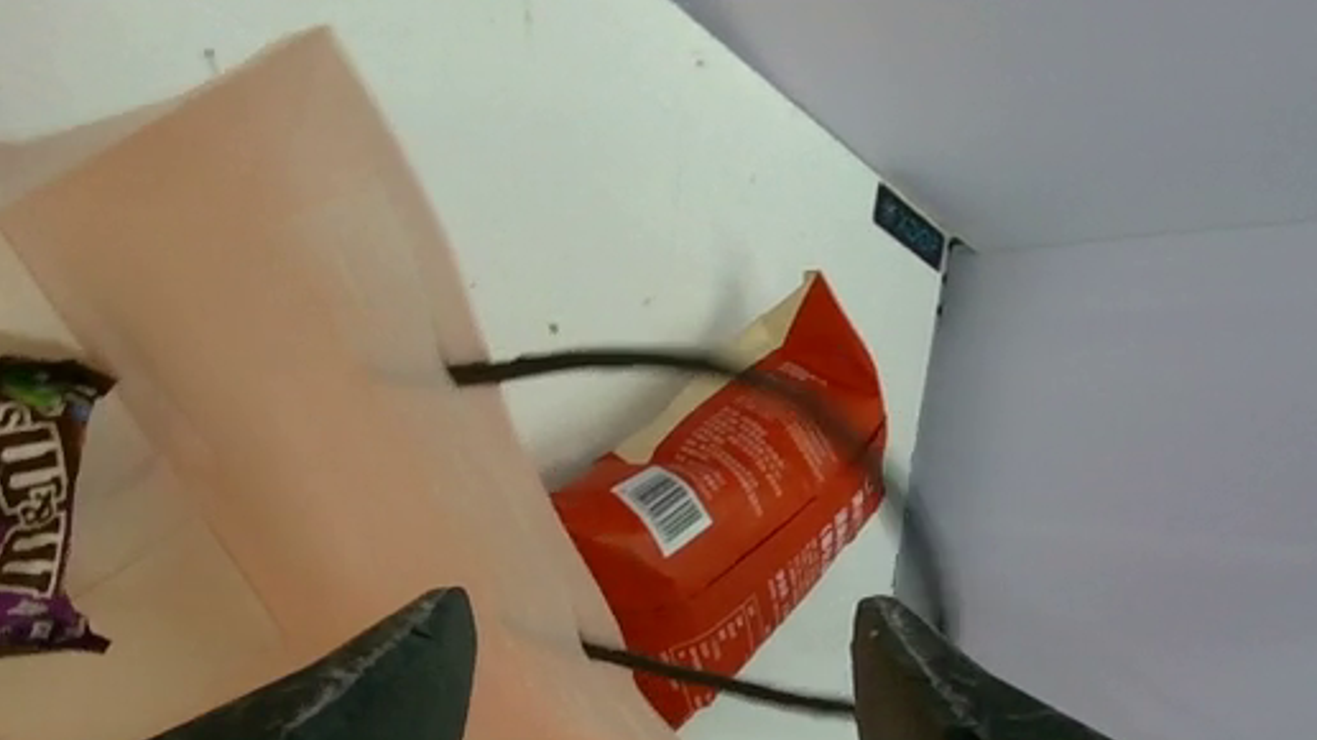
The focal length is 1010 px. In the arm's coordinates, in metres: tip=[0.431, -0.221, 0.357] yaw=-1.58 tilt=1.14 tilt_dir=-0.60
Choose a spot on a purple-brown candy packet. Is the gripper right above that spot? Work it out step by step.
Purple-brown candy packet: at (6, 509)
Spot straight below the gripper: (7, 532)
Error right in the picture ≈ 0.000 m
Error up in the picture ≈ 0.008 m
Picture right, in the arm's axes = (cos(yaw), sin(yaw)) = (cos(-1.58), sin(-1.58)) = (-0.009, -1.000)
Picture up, in the arm's axes = (-sin(yaw), cos(yaw)) = (1.000, -0.009)
Move = error right × picture right + error up × picture up = 0.000 × (-0.009, -1.000) + 0.008 × (1.000, -0.009) = (0.008, 0.000) m
Target = tip + move = (0.431, -0.221) + (0.008, 0.000) = (0.439, -0.221) m
Length of the move = √(0.008² + 0.000²) = 0.008 m
Lined up (within 0.02 m)? 0.008 < 0.02, so yes
